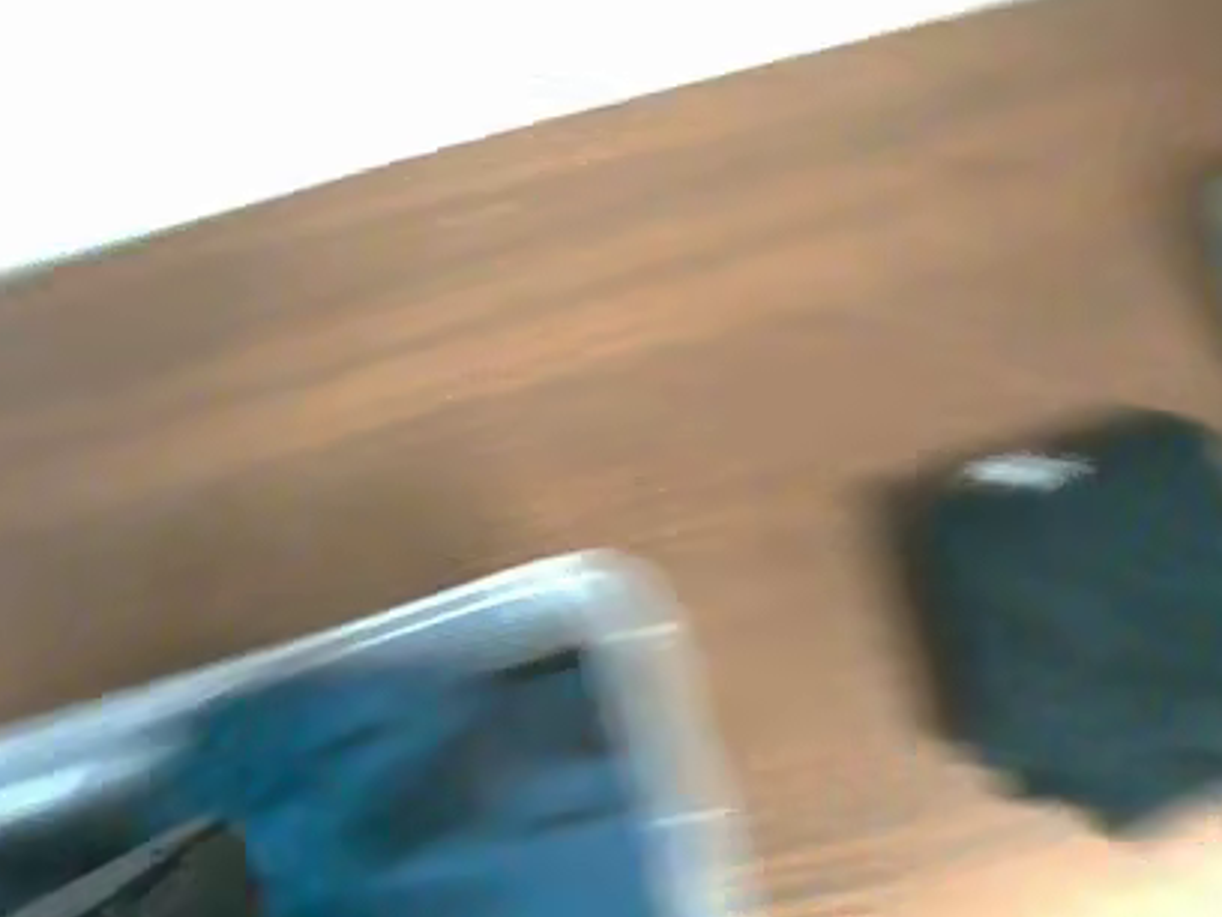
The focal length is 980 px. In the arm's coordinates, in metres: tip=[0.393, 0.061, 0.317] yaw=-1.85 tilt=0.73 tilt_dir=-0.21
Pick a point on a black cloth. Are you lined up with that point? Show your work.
Black cloth: pixel (1121, 609)
Spot straight below the gripper: (766, 831)
Error right in the picture ≈ 0.144 m
Error up in the picture ≈ 0.086 m
Picture right, in the arm's axes = (cos(yaw), sin(yaw)) = (cos(-1.85), sin(-1.85)) = (-0.276, -0.961)
Picture up, in the arm's axes = (-sin(yaw), cos(yaw)) = (0.961, -0.276)
Move = error right × picture right + error up × picture up = 0.144 × (-0.276, -0.961) + 0.086 × (0.961, -0.276) = (0.043, -0.162) m
New position = tip + move = (0.393, 0.061) + (0.043, -0.162) = (0.436, -0.101) m
Distance to move = √(0.043² + (-0.162)²) = 0.168 m
Lined up (within 0.02 m)? 0.168 ≥ 0.02, so no
